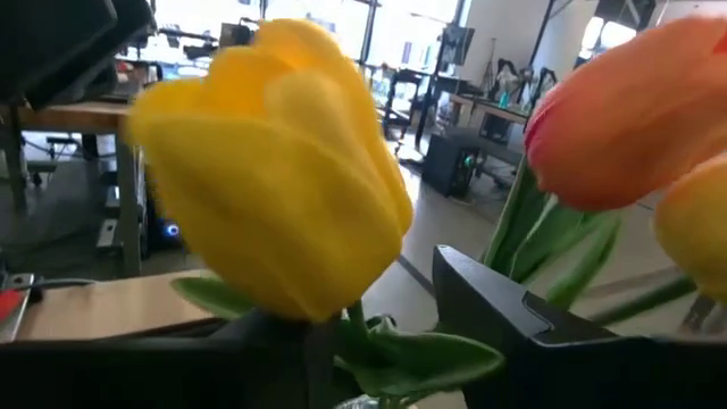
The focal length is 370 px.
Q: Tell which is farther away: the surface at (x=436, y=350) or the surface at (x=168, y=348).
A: The surface at (x=436, y=350).
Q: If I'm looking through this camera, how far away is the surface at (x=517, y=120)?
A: 288.3 cm.
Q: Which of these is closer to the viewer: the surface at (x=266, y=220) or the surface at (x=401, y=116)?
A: The surface at (x=266, y=220).
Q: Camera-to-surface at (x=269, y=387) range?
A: 4.1 cm.
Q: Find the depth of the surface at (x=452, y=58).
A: 362.4 cm.
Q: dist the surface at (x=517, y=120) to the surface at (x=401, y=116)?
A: 168.8 cm.
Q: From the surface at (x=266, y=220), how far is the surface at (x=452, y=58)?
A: 394.0 cm.
